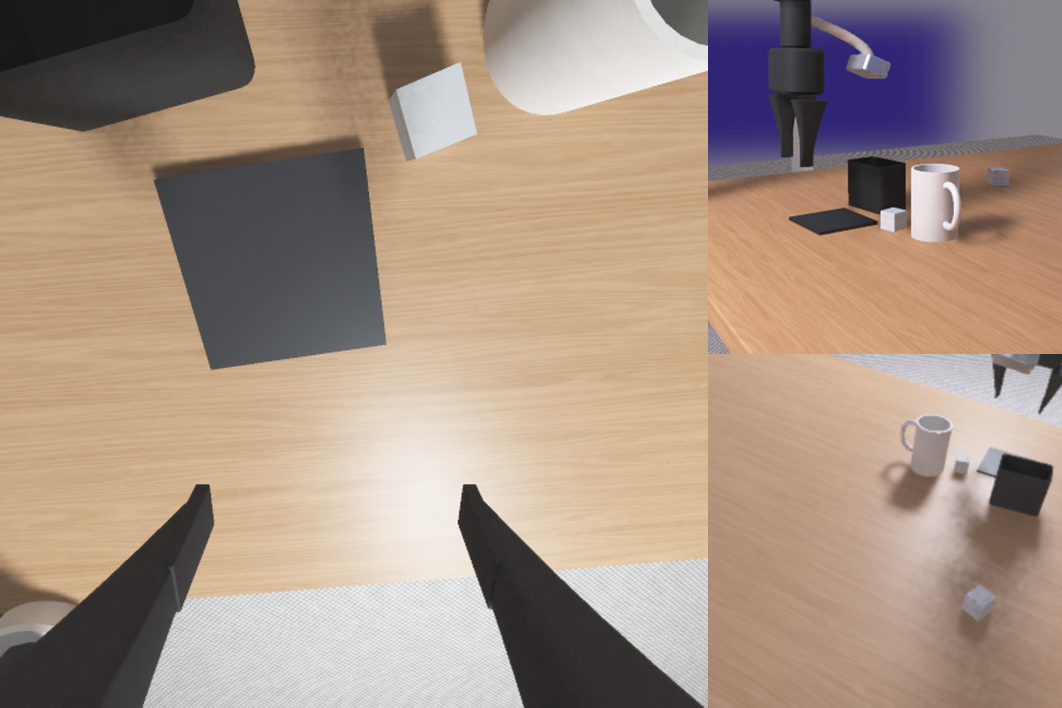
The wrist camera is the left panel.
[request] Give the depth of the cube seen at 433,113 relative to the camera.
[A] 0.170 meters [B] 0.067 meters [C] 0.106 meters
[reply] [A] 0.170 meters
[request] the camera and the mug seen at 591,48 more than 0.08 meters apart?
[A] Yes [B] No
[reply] [A] Yes
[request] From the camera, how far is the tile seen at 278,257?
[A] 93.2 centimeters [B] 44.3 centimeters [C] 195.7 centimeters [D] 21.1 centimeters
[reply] [D] 21.1 centimeters
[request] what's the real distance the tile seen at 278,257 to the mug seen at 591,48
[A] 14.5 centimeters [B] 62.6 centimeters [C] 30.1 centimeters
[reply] [A] 14.5 centimeters
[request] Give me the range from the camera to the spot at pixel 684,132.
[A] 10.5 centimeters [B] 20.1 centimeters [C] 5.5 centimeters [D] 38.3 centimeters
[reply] [B] 20.1 centimeters
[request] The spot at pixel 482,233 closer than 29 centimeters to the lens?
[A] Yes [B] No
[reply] [A] Yes
